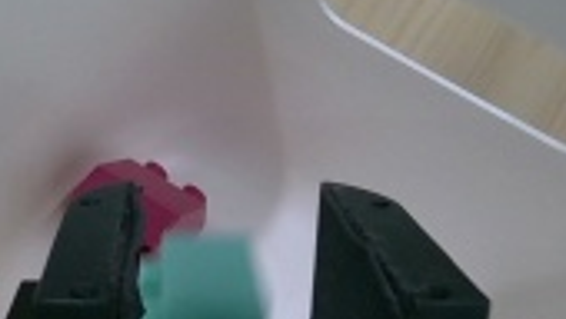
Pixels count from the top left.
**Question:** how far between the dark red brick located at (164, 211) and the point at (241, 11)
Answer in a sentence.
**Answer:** The distance separating the dark red brick located at (164, 211) and the point at (241, 11) is roughly 0.063 m.

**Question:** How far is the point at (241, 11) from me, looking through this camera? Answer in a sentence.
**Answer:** Measured from the camera, the point at (241, 11) is 0.206 m away.

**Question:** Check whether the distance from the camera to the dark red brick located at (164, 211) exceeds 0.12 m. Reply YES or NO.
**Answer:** YES

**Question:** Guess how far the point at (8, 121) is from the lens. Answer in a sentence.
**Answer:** The point at (8, 121) is at a depth of 0.173 m.

